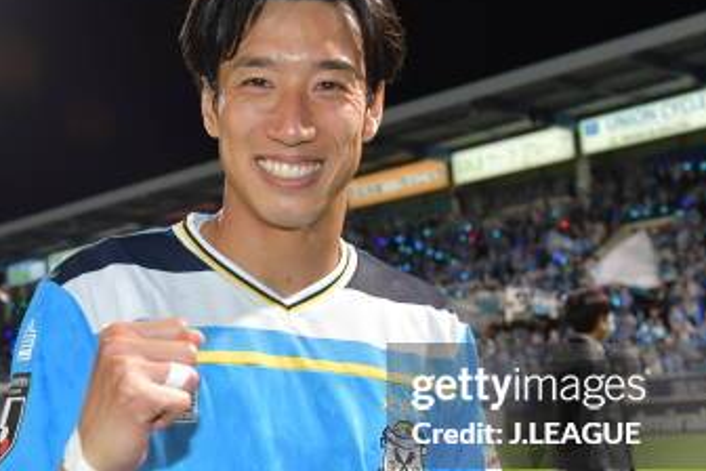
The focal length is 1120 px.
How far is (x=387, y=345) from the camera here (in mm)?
2204

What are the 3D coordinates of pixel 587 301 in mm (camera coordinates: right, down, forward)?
(1518, 432, 7408)

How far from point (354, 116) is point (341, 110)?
36mm

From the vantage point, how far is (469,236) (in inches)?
1482

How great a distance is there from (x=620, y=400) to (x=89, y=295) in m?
7.20

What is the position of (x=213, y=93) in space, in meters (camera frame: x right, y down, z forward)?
(-0.28, -0.28, 2.21)

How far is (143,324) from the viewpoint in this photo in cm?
165

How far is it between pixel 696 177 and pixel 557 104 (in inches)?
181

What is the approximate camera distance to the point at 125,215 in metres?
47.4

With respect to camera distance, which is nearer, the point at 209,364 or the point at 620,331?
the point at 209,364

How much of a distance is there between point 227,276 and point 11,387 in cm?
45

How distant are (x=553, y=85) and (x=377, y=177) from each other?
31.9 feet

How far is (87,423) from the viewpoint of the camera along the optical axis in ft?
5.32

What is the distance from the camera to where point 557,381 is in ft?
24.4

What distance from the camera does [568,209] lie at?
3460 cm

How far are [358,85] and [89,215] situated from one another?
46838 mm

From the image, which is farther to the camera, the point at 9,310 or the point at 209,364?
the point at 9,310

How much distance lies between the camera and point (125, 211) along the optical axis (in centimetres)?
4659

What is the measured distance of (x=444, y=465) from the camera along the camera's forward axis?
224 centimetres

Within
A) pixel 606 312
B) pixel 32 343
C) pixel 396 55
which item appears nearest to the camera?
pixel 32 343

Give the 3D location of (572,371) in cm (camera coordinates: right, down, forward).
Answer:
(141, 87, 732)

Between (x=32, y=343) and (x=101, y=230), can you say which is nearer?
(x=32, y=343)

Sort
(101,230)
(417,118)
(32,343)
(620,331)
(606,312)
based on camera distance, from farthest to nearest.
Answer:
(101,230), (417,118), (620,331), (606,312), (32,343)
